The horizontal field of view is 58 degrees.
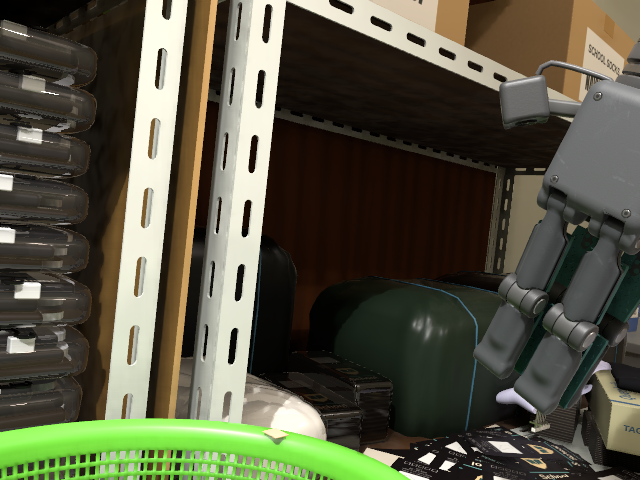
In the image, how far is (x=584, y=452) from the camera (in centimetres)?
69.7

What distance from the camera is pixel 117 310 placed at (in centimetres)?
38.4

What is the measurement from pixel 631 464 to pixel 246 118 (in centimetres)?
57.8

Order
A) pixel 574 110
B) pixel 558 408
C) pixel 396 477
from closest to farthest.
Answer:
pixel 574 110
pixel 396 477
pixel 558 408

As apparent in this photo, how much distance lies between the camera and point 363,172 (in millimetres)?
1080

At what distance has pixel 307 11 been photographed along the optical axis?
1.615 feet

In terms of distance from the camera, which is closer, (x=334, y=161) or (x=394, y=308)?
(x=394, y=308)

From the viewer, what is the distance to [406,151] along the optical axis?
115.3cm

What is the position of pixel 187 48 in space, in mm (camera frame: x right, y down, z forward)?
(-95, -137, 415)

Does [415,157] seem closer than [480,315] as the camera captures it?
No

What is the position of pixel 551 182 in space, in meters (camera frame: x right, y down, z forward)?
(0.113, -0.028, 0.283)

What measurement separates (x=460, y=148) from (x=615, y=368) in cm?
53.3

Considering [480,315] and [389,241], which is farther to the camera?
[389,241]

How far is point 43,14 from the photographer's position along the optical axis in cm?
58.0

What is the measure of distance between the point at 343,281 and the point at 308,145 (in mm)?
267

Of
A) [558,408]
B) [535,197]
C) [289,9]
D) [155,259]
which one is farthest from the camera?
[535,197]

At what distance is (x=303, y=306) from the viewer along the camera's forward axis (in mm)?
1014

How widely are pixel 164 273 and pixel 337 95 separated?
1.516 feet

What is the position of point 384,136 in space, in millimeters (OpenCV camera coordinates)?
(123, -197, 1098)

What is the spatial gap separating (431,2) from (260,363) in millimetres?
510

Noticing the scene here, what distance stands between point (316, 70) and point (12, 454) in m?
0.510

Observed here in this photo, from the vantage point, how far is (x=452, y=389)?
69.6cm

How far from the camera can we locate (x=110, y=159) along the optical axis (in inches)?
20.09
